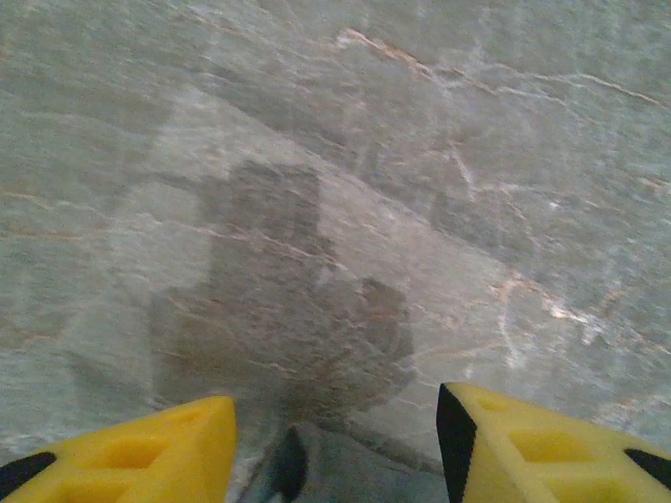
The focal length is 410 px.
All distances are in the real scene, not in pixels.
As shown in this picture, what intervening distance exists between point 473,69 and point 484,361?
81 millimetres

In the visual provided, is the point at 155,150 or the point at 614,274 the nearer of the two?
the point at 155,150

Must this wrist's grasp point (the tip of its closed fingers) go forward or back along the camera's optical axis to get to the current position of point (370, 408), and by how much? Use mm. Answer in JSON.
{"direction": "forward", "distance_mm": 21}

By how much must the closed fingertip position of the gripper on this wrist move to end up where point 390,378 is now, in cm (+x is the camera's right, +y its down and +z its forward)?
(1.6, 0.0, 2.1)

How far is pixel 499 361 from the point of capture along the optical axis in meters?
0.120

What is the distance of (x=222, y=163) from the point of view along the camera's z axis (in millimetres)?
101

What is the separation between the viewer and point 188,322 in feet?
0.341

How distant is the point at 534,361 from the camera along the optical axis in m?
0.121

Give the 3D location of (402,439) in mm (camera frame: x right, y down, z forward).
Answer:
(20, 53, 117)

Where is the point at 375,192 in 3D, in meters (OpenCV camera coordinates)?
(0.012, -0.016, 0.108)

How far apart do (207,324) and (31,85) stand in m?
0.068

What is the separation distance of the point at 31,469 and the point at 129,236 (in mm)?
53

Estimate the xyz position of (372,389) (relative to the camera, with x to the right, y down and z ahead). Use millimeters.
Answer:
(12, 38, 114)

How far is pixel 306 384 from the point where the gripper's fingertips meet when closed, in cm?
1.9

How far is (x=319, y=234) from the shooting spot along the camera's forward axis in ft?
0.351

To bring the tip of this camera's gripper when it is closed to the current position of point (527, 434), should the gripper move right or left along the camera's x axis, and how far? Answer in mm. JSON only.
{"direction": "right", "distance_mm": 33}

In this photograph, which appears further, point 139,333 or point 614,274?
point 614,274

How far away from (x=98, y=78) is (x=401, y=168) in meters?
0.076

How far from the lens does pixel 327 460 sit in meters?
0.114

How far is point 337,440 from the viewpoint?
0.114 meters

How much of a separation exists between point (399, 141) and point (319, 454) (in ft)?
0.287

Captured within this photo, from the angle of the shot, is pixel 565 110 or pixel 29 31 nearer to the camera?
pixel 29 31

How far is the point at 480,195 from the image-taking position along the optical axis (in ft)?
0.371

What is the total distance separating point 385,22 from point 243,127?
0.147 feet

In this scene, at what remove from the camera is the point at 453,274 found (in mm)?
114
